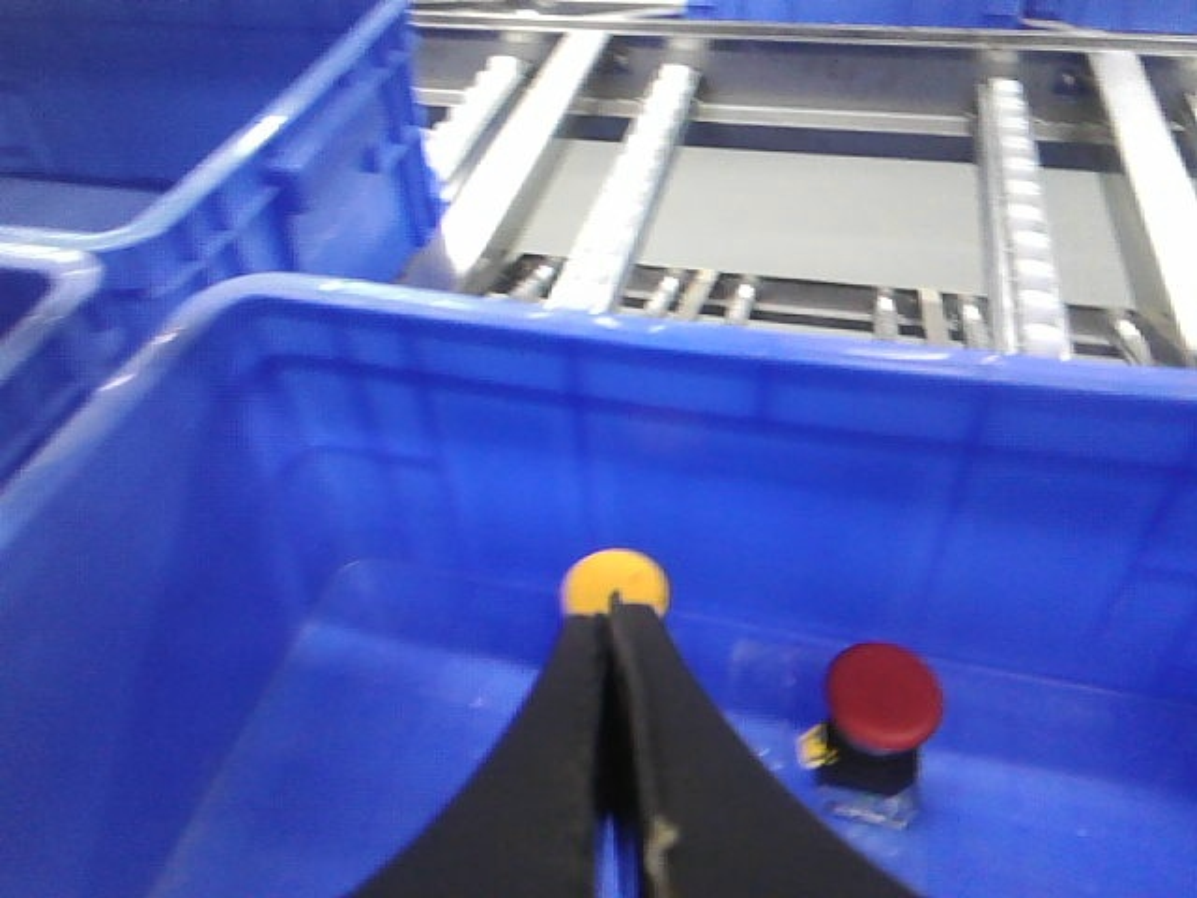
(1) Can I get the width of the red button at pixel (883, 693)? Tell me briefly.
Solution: Measured across, the red button at pixel (883, 693) comes to 0.035 meters.
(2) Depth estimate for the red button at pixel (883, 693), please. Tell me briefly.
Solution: The distance between the lens and the red button at pixel (883, 693) is 0.295 meters.
